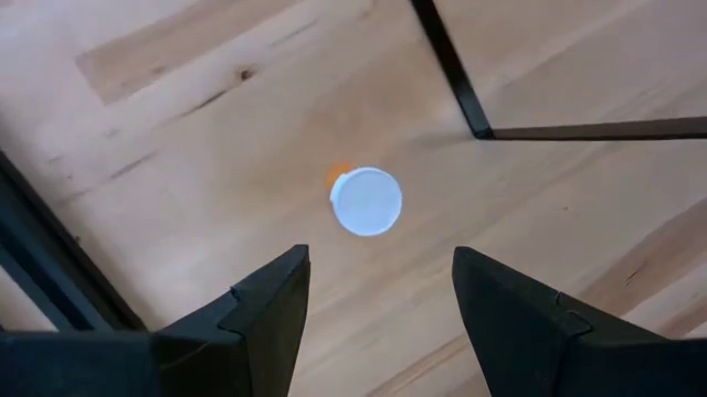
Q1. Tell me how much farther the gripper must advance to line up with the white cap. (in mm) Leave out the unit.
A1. 31

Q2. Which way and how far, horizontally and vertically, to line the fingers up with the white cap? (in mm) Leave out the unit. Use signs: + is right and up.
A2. (-6, +12)

